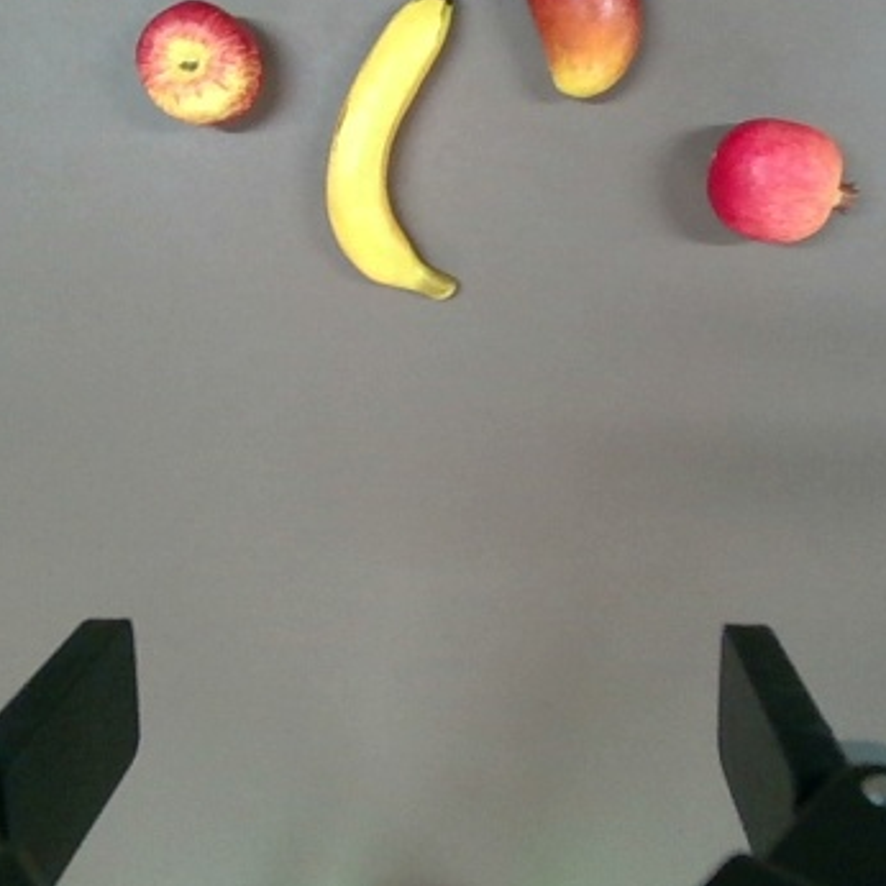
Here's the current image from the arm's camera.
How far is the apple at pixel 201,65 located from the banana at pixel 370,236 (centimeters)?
14.3 centimeters

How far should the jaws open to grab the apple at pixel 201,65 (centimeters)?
7.3 centimeters

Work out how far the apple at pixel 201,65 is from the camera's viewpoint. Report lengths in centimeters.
58.5 centimeters

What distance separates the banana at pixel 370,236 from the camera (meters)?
0.623 meters

